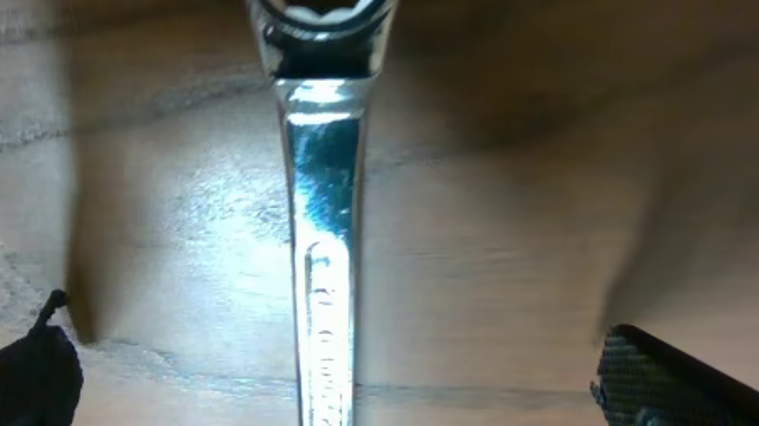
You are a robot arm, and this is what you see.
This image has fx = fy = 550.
Prompt: Is 3in more than the distance from the fingertips to the silver wrench? Return a boolean.
Response: True

